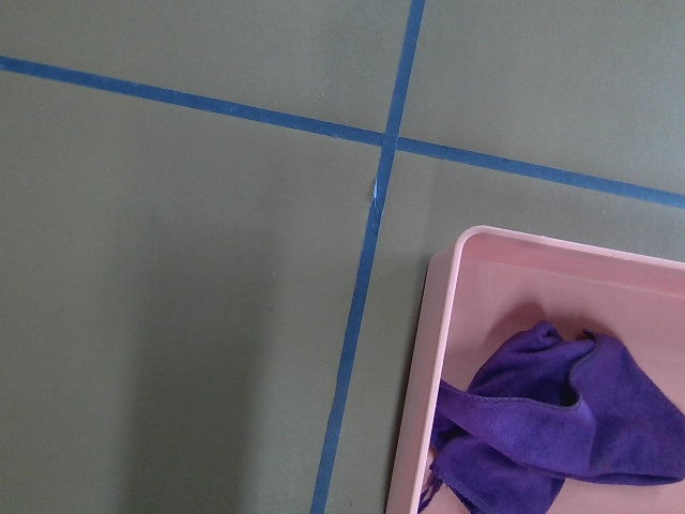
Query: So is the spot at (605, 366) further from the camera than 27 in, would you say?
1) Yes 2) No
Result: 2
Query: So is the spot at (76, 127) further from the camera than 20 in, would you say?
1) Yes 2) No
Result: 2
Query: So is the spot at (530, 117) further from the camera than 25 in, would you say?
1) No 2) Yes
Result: 1
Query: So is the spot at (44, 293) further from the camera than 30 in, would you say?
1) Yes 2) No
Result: 2
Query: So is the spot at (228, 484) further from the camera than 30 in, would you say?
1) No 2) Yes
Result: 1
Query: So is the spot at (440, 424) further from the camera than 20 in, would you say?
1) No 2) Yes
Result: 1
